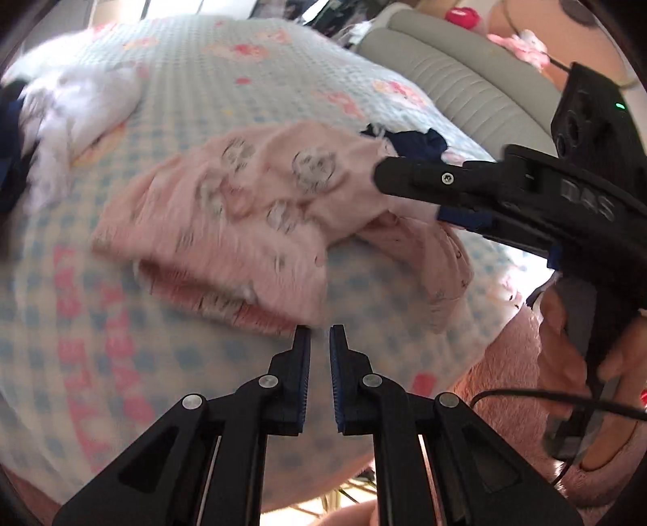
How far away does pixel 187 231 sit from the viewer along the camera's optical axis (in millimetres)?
134

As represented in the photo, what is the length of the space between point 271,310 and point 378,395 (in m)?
0.092

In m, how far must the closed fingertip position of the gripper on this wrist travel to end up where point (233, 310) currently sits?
0.056

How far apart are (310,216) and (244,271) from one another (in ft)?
0.232

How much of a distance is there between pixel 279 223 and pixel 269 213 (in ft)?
0.034

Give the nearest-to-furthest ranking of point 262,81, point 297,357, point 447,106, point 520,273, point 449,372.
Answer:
1. point 297,357
2. point 449,372
3. point 520,273
4. point 262,81
5. point 447,106

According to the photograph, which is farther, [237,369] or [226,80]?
[226,80]

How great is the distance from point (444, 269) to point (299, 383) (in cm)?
16.0

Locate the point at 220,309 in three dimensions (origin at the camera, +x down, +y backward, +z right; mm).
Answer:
(25, -147, -61)

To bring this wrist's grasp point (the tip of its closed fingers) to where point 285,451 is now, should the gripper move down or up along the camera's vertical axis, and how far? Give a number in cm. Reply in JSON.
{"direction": "down", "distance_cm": 8.4}

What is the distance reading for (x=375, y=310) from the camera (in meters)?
0.203

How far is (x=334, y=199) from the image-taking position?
0.185 metres

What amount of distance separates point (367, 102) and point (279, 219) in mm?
584

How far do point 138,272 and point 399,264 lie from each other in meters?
0.224

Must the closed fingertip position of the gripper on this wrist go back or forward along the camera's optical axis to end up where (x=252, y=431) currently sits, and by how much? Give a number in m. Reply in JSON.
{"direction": "back", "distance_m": 0.077}

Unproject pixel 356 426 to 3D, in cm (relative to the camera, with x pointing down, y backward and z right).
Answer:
(4.7, -6.3, 1.2)

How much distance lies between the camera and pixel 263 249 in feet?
0.509

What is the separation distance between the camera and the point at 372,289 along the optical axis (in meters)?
0.212

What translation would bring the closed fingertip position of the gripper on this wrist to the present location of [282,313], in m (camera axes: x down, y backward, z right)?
(-0.008, -0.015, -0.021)

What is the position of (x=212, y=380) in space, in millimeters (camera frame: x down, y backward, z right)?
(72, -138, -67)

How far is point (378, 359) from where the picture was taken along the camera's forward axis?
7.08 inches

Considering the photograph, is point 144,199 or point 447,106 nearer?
point 144,199

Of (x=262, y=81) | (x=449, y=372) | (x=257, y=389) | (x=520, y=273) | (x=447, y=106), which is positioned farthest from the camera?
(x=447, y=106)

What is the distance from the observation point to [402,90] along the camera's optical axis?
639 millimetres

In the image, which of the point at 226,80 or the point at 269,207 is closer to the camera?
the point at 269,207

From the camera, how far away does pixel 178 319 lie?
0.477ft

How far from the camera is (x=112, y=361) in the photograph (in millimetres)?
111
